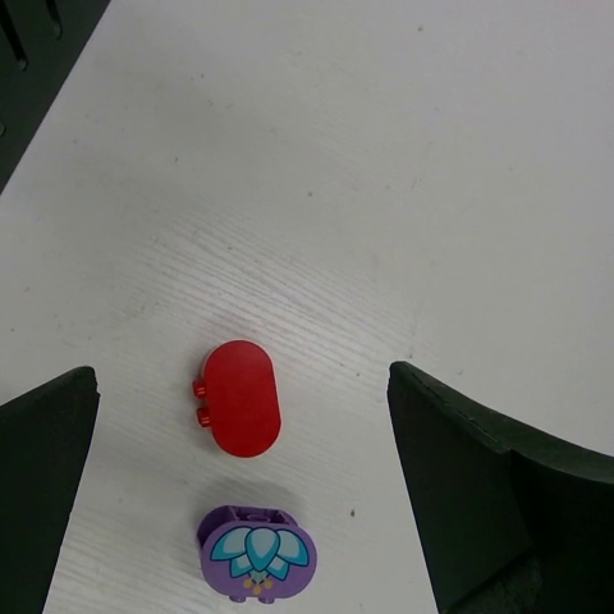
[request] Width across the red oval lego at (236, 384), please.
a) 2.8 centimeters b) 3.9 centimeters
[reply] b
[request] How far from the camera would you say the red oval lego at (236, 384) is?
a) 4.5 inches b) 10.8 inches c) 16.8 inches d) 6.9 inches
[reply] b
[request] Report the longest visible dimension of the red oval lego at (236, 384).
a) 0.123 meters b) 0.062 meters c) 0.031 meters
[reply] b
